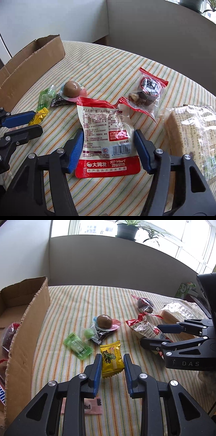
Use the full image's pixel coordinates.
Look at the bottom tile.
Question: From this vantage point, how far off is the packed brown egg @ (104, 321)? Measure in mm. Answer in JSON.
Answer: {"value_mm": 166}

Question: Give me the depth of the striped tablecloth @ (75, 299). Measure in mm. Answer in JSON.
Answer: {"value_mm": 222}

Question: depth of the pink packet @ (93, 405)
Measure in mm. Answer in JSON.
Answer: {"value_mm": 92}

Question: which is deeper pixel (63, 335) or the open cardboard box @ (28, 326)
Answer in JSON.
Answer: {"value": "pixel (63, 335)"}

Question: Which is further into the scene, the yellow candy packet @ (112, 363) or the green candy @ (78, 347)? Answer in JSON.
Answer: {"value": "green candy"}

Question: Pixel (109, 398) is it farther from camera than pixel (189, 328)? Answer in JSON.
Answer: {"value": false}

